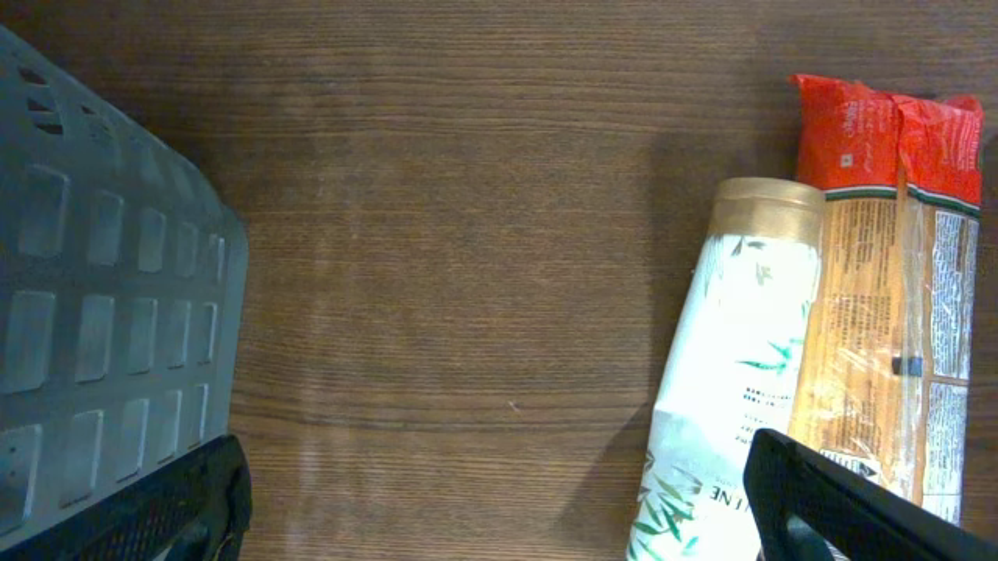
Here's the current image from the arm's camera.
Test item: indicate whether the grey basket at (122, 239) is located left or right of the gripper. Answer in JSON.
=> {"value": "left"}
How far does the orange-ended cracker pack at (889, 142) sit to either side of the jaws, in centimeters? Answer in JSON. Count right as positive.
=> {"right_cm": 18.0}
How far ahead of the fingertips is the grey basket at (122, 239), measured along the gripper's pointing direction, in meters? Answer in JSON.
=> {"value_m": 0.086}
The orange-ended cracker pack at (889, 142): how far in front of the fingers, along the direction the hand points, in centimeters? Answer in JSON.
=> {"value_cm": 16.6}
